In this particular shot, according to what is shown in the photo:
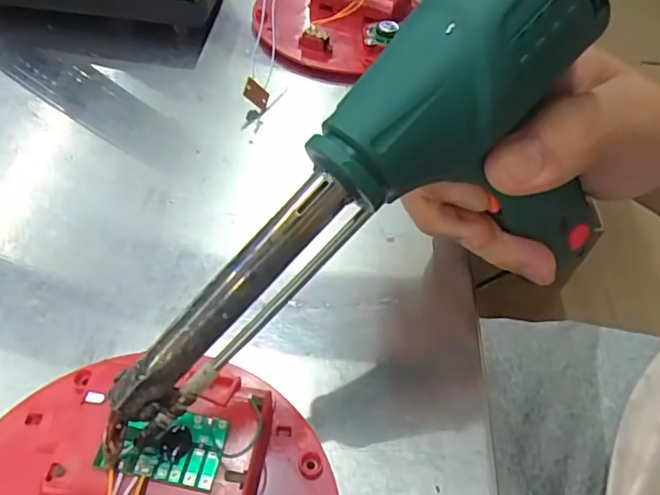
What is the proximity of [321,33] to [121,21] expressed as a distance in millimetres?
132

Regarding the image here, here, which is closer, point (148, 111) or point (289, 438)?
point (289, 438)

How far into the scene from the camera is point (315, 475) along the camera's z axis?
17.7 cm

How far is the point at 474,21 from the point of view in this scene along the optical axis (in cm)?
13.8

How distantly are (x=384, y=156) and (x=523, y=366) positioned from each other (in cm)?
30.4

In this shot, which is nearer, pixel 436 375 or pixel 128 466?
pixel 128 466

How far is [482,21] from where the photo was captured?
0.138 m

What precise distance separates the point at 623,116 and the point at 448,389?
166mm

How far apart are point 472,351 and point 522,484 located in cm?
11.2

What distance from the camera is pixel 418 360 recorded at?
0.901 ft

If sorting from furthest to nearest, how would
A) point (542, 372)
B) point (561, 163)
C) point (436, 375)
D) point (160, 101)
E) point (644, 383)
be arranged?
point (160, 101), point (542, 372), point (644, 383), point (436, 375), point (561, 163)

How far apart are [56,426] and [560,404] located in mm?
305

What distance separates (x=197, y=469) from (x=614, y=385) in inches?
11.95

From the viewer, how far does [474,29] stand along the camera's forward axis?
0.138 meters

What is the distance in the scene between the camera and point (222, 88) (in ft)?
1.459

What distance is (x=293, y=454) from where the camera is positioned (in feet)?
0.591

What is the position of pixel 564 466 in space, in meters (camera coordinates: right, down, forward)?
(0.136, 0.127, 0.315)

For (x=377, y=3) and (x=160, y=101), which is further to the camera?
(x=160, y=101)

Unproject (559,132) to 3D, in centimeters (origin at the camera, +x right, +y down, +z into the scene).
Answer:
(6.7, -3.4, 15.8)

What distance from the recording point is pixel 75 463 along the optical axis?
0.159m

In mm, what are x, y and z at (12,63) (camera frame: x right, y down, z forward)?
(-240, -139, 409)

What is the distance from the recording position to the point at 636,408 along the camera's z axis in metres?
0.327

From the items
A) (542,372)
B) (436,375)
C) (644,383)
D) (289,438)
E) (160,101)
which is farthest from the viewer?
(160,101)
